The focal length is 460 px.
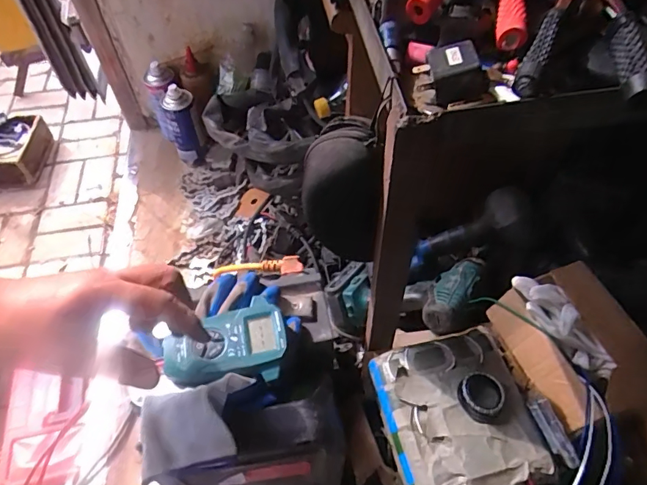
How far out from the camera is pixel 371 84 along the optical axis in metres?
0.555

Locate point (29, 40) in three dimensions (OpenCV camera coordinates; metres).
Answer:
(-0.682, -0.468, 1.069)

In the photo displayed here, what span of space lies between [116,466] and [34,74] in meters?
1.578

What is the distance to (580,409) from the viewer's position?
0.432m

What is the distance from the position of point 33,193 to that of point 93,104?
404mm

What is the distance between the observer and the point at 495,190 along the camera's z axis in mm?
617

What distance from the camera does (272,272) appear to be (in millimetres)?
519

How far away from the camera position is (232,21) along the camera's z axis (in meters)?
0.892

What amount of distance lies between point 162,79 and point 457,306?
0.736 metres

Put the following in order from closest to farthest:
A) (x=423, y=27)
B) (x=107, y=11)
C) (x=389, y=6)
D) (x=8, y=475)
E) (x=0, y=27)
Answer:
(x=423, y=27), (x=389, y=6), (x=8, y=475), (x=107, y=11), (x=0, y=27)

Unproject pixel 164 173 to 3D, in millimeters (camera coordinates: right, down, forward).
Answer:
(-346, -149, 1003)

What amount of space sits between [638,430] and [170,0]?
0.974 metres

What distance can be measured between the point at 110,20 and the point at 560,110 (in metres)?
0.895

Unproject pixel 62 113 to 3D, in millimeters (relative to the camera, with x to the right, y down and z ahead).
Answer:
(-899, -443, 1588)

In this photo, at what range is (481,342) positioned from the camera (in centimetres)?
46.9

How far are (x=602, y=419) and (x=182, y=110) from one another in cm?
81.9

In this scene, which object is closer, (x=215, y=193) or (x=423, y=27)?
(x=423, y=27)

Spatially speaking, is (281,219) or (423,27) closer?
(423,27)

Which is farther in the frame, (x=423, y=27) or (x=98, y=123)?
(x=98, y=123)

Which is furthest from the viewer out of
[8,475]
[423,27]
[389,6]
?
[8,475]

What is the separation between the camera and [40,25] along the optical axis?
1.013 metres

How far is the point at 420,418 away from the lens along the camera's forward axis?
435 millimetres

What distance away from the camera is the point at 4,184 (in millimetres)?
1365
